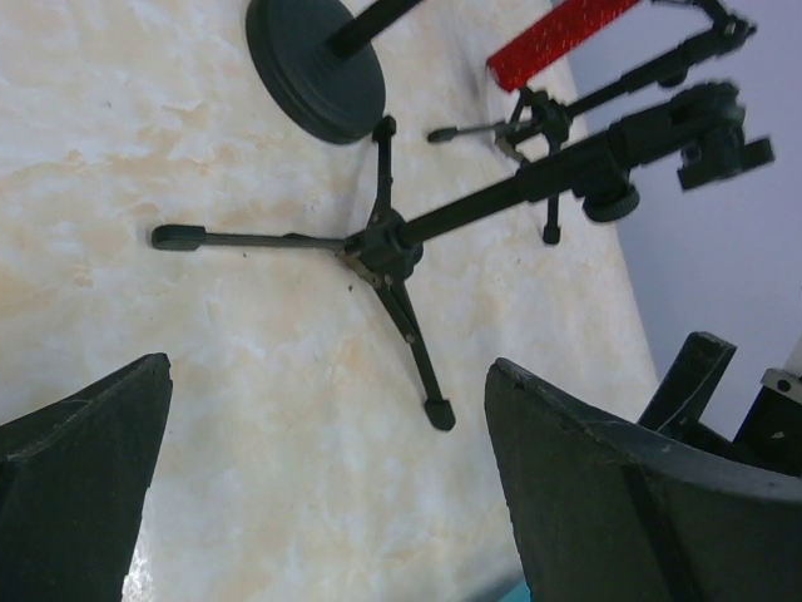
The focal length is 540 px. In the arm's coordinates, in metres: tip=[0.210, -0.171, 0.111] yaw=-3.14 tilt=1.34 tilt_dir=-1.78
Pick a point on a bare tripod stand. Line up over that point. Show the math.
Bare tripod stand: pixel (732, 30)
Where the gripper would land: (153, 418)
Offset right in the image: about 0.298 m
Offset up in the image: about 0.278 m
Image right, in the arm's axes = (cos(yaw), sin(yaw)) = (cos(-3.14), sin(-3.14)) = (-1.000, -0.002)
Image up, in the arm's axes = (-sin(yaw), cos(yaw)) = (0.002, -1.000)
Move = offset right * image right + offset up * image up = 0.298 * (-1.000, -0.002) + 0.278 * (0.002, -1.000) = (-0.297, -0.279) m
Target = tip + move = (0.210, -0.171) + (-0.297, -0.279) = (-0.087, -0.450) m
Distance to move = sqrt((-0.297)^2 + (-0.279)^2) = 0.407 m
Lined up before the move (within 0.02 m)? 0.407 >= 0.02, so no
